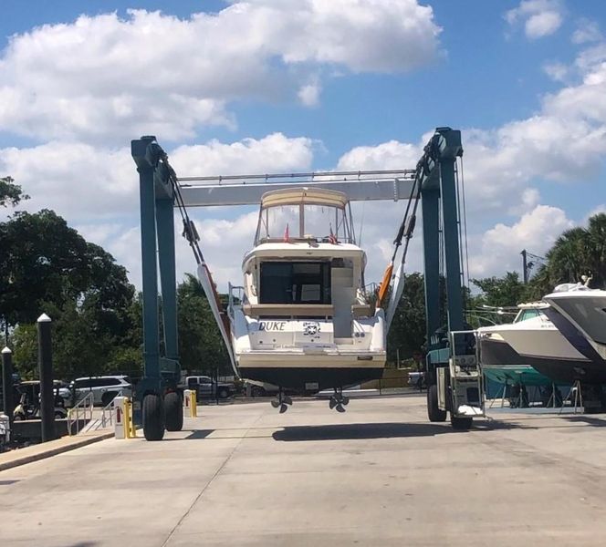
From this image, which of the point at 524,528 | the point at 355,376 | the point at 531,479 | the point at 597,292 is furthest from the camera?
the point at 597,292

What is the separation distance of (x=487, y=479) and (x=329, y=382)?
7.52 m

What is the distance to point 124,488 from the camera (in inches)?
489

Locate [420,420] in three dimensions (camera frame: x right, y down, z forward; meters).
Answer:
(3.16, 3.97, 24.22)

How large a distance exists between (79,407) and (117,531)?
26368mm

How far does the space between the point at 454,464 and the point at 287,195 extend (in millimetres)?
10911

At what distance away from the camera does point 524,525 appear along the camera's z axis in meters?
8.62

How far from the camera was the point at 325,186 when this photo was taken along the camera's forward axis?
27.2 metres

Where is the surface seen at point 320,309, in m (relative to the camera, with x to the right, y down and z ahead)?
(0.40, 0.80, 20.06)

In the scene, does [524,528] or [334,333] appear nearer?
[524,528]

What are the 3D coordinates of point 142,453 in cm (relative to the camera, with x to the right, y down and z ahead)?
(-316, 355, 1775)

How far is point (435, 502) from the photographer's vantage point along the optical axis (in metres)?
10.1

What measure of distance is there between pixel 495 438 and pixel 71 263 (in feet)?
134

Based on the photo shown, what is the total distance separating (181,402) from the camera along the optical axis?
23656 mm

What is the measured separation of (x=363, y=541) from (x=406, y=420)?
54.1 ft

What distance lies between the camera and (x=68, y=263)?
5419 centimetres

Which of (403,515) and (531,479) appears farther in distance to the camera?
(531,479)

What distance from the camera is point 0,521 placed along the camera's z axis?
1012cm

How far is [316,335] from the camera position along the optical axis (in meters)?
19.0

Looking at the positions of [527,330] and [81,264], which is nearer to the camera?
[527,330]

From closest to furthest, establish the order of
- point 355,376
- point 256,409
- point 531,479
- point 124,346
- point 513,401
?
point 531,479 < point 355,376 < point 513,401 < point 256,409 < point 124,346

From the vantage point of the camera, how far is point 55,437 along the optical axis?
1005 inches

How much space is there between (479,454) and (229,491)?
499cm
